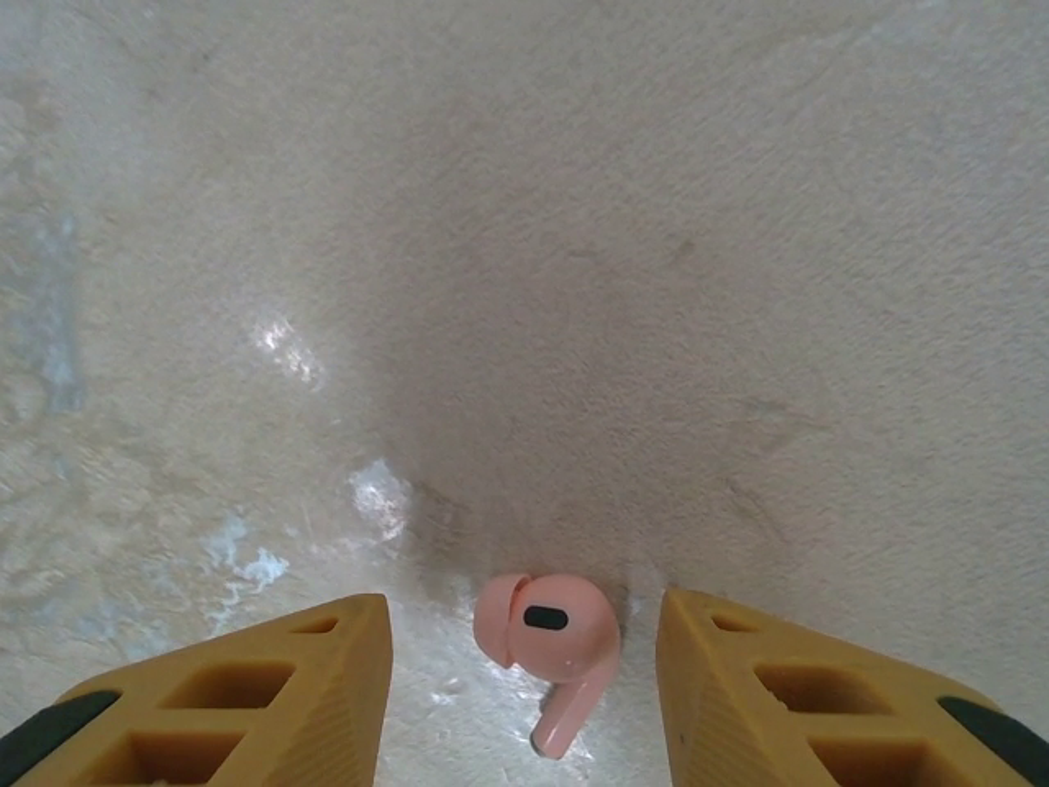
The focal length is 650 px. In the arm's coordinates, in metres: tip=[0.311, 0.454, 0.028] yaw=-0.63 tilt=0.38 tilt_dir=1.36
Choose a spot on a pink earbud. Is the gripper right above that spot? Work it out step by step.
Pink earbud: at (548, 623)
Where the gripper would land: (526, 620)
Gap right in the picture ≈ 0.004 m
Gap up in the picture ≈ 0.000 m
Picture right, in the arm's axes = (cos(yaw), sin(yaw)) = (cos(-0.63), sin(-0.63)) = (0.808, -0.589)
Picture up, in the arm's axes = (-sin(yaw), cos(yaw)) = (0.589, 0.808)
Move = gap right × picture right + gap up × picture up = 0.004 × (0.808, -0.589) + 0.000 × (0.589, 0.808) = (0.003, -0.002) m
New position = tip + move = (0.311, 0.454) + (0.003, -0.002) = (0.314, 0.452) m
Distance to move = √(0.003² + (-0.002)²) = 0.004 m
Lined up (within 0.02 m)? 0.004 < 0.02, so yes
